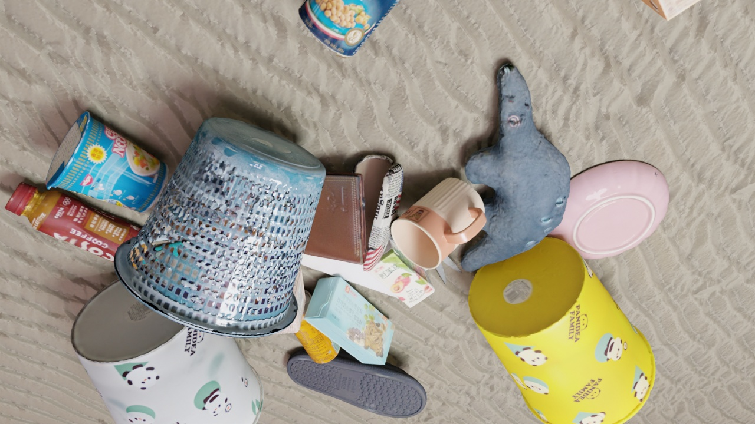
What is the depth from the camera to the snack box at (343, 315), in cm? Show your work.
Opposite edges: (313, 291), (388, 351)
Physical span across the view ≈ 16.0 cm
Span in the image = √((388 − 313)² + (351 − 291)²) = 96 px
Focal length ≈ 540 px
Distance = focal length × physical span ÷ span in the image = 540 × 16.0 ÷ 96 = 90.0 cm
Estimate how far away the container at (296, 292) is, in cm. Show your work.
Opposite edges: (300, 269), (236, 337)
Physical span across the view ≈ 14.1 cm
Span in the image = √((300 − 236)² + (337 − 269)²) = 93 px
Distance = focal length × physical span ÷ span in the image = 540 × 14.1 ÷ 93 = 81.9 cm
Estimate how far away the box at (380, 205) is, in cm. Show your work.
Opposite edges: (367, 155), (375, 265)
Physical span across the view ≈ 15.0 cm
Span in the image = √((375 − 367)² + (265 − 155)²) = 110 px
Distance = focal length × physical span ÷ span in the image = 540 × 15.0 ÷ 110 = 73.6 cm
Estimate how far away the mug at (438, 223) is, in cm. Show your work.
Opposite edges: (402, 254), (477, 192)
Physical span across the view ≈ 13.0 cm
Span in the image = √((477 − 402)² + (254 − 192)²) = 97 px
Distance = focal length × physical span ÷ span in the image = 540 × 13.0 ÷ 97 = 72.4 cm
